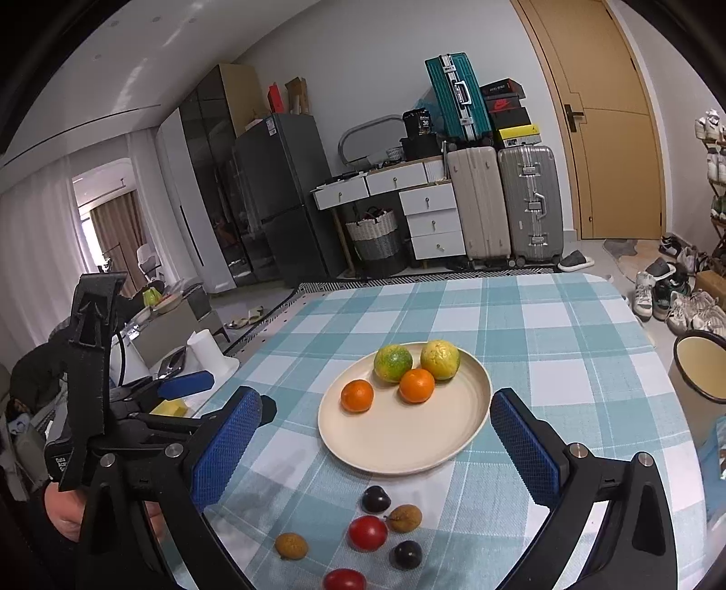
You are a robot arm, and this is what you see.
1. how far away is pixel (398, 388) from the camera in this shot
Approx. 13.5in
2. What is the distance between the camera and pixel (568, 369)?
Approx. 11.4in
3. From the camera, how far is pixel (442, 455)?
Approx. 9.4in
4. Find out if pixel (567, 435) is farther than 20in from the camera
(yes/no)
No
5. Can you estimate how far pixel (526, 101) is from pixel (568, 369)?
Approx. 85.3in
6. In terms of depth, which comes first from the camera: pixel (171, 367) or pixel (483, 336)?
Pixel (483, 336)
